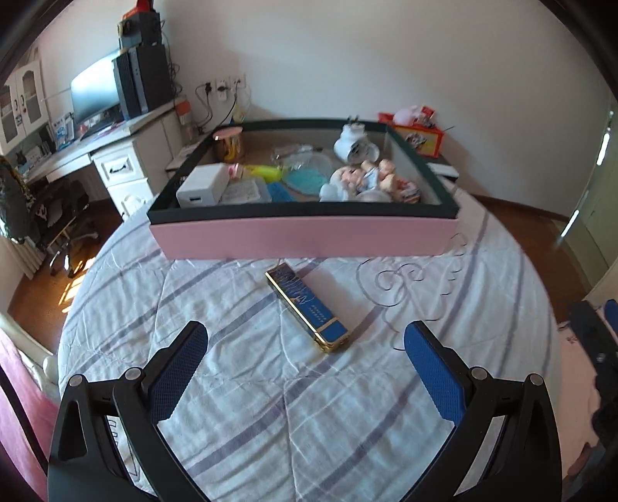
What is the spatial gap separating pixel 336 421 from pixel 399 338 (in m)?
0.074

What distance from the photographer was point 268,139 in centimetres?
34.4

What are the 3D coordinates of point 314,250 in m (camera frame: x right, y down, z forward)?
(0.009, -0.004, 0.202)

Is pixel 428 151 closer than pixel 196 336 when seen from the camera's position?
No

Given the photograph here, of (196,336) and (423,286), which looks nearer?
(196,336)

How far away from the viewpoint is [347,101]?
1078 mm

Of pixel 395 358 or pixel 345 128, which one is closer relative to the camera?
pixel 395 358

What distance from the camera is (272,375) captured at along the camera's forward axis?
0.141m

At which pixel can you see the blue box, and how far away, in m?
[306, 307], 0.162 m

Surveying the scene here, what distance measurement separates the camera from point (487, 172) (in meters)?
1.301

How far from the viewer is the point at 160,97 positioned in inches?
33.19

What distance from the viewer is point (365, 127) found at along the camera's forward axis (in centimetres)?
33.1

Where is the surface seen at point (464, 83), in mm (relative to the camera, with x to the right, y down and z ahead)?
(949, -1009, 884)

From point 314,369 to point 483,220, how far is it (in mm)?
274

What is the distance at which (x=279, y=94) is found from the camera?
105.4cm

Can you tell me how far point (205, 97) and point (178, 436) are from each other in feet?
4.674

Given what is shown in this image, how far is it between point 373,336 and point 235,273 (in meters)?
0.123

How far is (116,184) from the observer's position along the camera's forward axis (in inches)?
32.84
